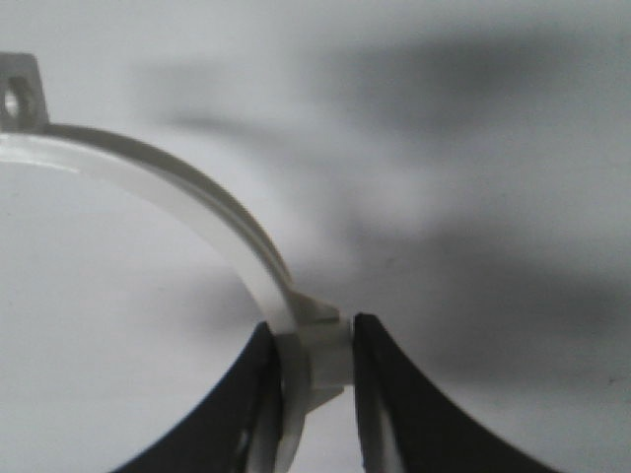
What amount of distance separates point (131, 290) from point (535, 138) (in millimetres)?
150

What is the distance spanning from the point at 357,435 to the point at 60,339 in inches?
6.25

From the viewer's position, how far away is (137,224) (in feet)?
0.573

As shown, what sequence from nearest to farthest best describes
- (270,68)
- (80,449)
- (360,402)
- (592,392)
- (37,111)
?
(360,402)
(37,111)
(270,68)
(592,392)
(80,449)

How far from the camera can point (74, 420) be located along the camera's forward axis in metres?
0.196

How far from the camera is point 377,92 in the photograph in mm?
158

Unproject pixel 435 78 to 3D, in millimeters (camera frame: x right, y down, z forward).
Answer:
(39, -47, 155)

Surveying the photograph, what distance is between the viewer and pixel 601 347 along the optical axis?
17.4 cm

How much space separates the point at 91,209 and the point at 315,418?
0.115 metres

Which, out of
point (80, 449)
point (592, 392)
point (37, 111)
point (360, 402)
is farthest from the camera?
point (80, 449)

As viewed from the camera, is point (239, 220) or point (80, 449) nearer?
point (239, 220)

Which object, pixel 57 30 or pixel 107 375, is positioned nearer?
pixel 57 30

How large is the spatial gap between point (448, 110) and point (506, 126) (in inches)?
0.76

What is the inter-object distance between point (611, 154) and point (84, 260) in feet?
0.608

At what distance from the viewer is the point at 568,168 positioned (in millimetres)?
160

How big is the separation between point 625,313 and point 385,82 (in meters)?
0.116

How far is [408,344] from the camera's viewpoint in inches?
7.01

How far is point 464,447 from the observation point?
0.065m

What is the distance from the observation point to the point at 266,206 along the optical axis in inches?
6.65

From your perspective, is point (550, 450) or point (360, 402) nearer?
point (360, 402)

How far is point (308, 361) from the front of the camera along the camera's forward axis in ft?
0.325

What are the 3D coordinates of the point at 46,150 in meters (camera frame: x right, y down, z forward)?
(-0.054, -0.015, 0.100)

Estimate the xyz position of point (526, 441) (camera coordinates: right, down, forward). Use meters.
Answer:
(0.081, 0.082, 0.185)
